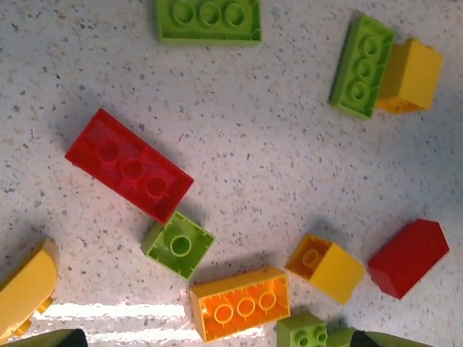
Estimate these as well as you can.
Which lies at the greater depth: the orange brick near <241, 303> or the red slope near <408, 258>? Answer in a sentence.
Between the orange brick near <241, 303> and the red slope near <408, 258>, the one lying at greater depth is the red slope.
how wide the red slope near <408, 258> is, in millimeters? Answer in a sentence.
The span of the red slope near <408, 258> from edge to edge is 38 mm.
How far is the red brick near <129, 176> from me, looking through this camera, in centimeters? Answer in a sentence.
Measured from the camera, the red brick near <129, 176> is 19.3 cm away.
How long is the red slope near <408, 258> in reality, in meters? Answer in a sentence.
End to end, the red slope near <408, 258> spans about 0.068 m.
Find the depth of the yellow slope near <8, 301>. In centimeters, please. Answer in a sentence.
Seen from the camera, the yellow slope near <8, 301> lies at a depth of 17.2 cm.
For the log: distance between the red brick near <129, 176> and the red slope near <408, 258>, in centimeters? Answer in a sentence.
Between the red brick near <129, 176> and the red slope near <408, 258>, the distance is 22.4 cm.
